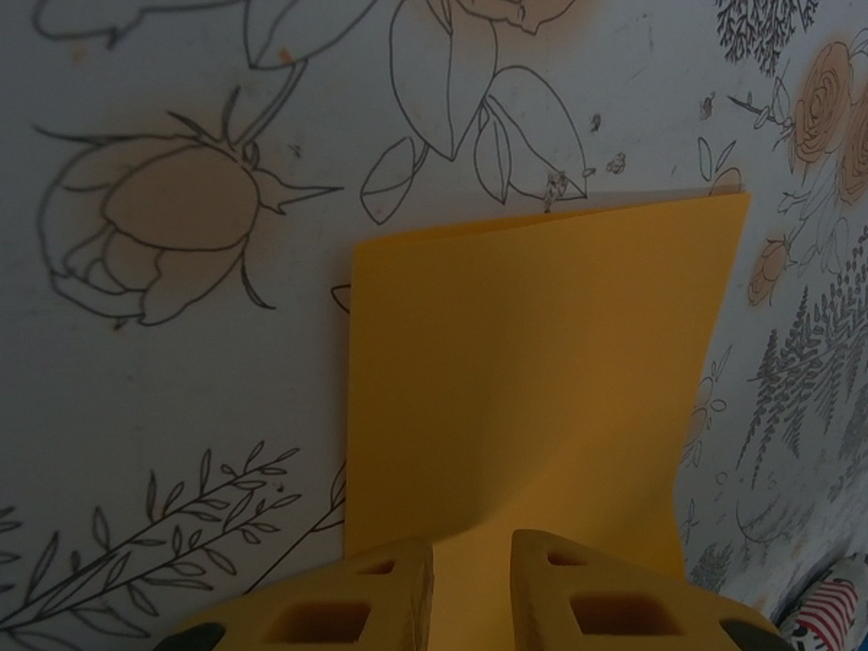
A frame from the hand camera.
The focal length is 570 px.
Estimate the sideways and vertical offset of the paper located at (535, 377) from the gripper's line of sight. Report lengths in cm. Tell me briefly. Roughly 1.1 centimetres right and 2.7 centimetres up.
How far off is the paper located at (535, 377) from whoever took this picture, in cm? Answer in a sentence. It's 9.3 centimetres away.
